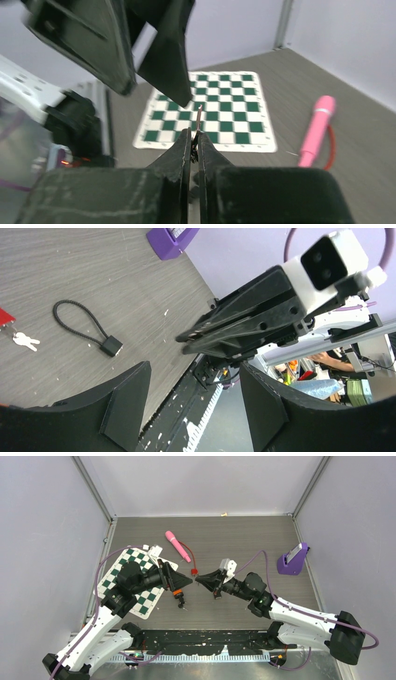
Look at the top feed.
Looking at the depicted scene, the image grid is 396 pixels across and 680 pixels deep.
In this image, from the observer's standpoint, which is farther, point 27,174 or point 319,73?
point 319,73

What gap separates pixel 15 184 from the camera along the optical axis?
16.46 inches

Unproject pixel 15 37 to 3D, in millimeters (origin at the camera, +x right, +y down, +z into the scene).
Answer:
(-491, -202, 536)

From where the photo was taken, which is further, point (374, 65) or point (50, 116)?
point (374, 65)

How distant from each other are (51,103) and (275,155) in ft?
1.50

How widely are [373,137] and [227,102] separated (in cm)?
35.9

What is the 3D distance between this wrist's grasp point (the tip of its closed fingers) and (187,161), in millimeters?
60

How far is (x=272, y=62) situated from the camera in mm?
742

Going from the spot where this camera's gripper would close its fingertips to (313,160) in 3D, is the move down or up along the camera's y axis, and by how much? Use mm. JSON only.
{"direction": "down", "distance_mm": 82}

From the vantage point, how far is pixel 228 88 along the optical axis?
630 millimetres

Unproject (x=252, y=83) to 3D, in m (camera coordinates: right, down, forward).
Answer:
(0.171, -0.092, 0.644)

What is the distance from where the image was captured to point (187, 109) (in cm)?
56.8

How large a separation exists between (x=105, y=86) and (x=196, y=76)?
30.6 centimetres

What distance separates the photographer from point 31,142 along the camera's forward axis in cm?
50.2

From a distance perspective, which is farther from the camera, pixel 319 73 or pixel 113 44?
pixel 319 73

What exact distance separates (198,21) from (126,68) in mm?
647

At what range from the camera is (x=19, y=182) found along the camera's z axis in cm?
42.1

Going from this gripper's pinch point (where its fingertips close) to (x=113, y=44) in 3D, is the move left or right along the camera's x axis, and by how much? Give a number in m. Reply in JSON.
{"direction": "left", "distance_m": 0.048}

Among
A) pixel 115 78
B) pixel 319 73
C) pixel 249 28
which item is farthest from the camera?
pixel 249 28

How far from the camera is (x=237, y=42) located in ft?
2.65

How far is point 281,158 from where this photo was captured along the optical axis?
1.438ft

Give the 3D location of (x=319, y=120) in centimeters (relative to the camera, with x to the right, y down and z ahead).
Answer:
(28.2, 2.0, 47.0)

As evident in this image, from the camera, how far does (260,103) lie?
0.57m

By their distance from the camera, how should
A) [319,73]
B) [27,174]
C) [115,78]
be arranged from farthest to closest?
[319,73]
[27,174]
[115,78]

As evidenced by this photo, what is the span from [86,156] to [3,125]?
12.51 inches

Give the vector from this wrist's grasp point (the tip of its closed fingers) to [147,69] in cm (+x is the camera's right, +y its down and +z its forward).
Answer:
(-4.9, -6.0, 5.3)

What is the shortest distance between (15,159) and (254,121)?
0.58 m
